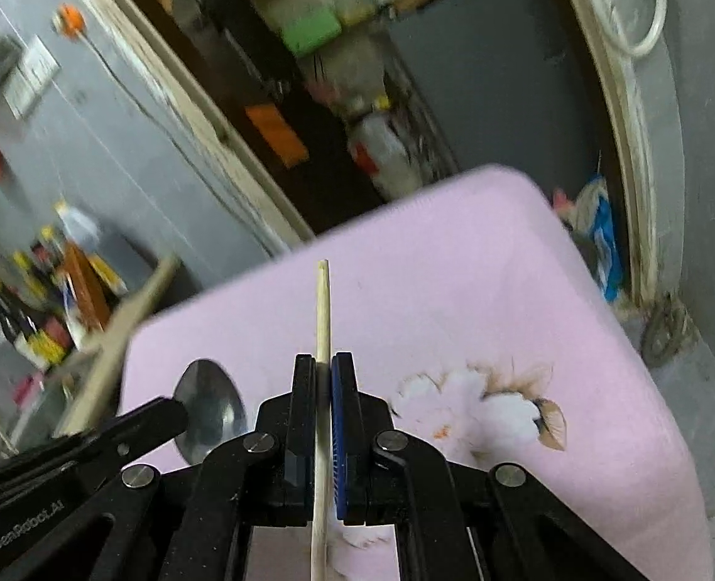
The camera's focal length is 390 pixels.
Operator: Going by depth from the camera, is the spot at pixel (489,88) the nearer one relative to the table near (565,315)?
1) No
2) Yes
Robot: 1
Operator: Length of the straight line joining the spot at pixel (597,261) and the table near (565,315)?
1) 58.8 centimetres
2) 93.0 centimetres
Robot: 2
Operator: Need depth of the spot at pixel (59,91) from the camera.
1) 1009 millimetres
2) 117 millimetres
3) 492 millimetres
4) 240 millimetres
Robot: 3
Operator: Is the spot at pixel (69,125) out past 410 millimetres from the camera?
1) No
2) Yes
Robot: 2
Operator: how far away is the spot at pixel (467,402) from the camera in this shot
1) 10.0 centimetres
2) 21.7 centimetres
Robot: 2
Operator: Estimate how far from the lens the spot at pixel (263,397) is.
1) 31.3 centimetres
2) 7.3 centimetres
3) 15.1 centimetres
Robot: 1
